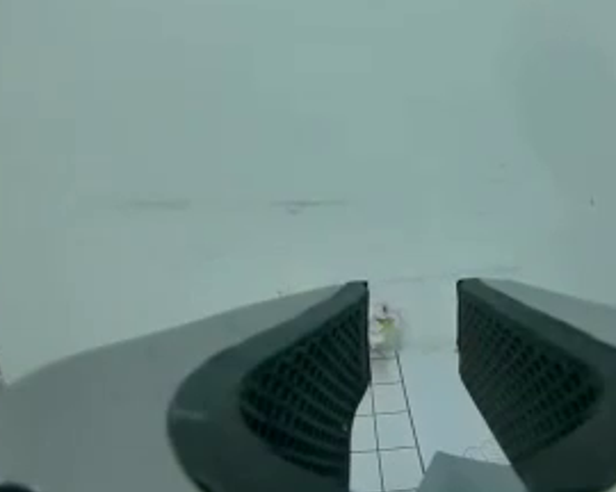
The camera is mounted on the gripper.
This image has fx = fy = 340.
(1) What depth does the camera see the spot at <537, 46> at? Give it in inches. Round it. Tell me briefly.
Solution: Seen from the camera, the spot at <537, 46> lies at a depth of 19 in.
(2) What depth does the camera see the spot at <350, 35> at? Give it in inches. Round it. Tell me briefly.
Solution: Seen from the camera, the spot at <350, 35> lies at a depth of 21 in.
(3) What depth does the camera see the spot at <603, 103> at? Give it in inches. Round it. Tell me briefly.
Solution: Seen from the camera, the spot at <603, 103> lies at a depth of 19 in.
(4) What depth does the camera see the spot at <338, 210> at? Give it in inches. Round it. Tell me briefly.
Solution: Seen from the camera, the spot at <338, 210> lies at a depth of 25 in.
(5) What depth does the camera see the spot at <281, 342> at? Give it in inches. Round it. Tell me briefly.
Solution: Seen from the camera, the spot at <281, 342> lies at a depth of 4 in.
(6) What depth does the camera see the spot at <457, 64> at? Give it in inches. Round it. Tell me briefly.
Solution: Seen from the camera, the spot at <457, 64> lies at a depth of 20 in.
